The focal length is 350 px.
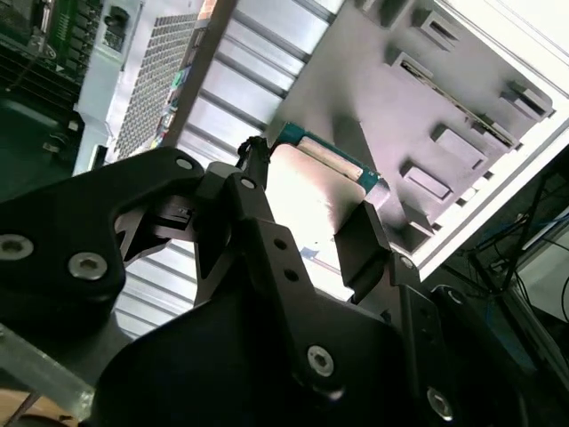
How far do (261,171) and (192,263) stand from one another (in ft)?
1.198

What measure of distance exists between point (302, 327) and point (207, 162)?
343 millimetres

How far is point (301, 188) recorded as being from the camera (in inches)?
5.79

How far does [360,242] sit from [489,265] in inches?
57.76

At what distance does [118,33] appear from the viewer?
6.80 inches

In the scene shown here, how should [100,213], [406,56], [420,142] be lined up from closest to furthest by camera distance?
[100,213]
[406,56]
[420,142]

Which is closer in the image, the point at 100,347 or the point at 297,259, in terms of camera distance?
the point at 100,347

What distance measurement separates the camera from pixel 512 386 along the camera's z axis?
84 millimetres

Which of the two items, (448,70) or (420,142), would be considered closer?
(448,70)

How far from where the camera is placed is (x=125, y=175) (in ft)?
0.301

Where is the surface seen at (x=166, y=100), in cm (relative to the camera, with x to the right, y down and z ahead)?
(-10.0, -9.4, 30.2)

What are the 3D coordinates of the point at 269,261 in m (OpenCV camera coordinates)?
(-0.003, 0.012, 0.081)

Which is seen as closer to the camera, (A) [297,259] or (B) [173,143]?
(A) [297,259]

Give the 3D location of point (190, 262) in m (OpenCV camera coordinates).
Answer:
(-0.122, 0.069, 0.465)

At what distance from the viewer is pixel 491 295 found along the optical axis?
1093mm

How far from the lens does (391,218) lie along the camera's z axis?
16.05 inches

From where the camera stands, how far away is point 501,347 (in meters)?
0.097

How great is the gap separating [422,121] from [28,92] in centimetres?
38.9

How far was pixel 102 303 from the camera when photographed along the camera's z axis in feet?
0.205

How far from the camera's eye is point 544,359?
0.941m

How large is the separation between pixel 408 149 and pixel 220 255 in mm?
306

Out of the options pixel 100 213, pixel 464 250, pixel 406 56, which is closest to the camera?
pixel 100 213

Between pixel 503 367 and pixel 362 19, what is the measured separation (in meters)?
0.300
